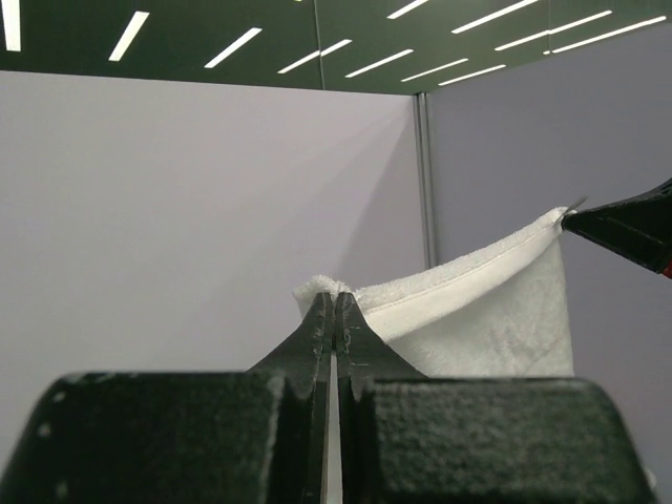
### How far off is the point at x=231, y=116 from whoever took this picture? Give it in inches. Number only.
29.9

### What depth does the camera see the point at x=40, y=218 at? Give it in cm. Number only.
59.8

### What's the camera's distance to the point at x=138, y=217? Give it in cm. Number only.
67.6

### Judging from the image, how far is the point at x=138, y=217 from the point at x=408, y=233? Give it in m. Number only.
0.623

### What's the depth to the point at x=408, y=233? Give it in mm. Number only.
1029

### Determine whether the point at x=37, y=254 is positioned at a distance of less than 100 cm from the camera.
Yes

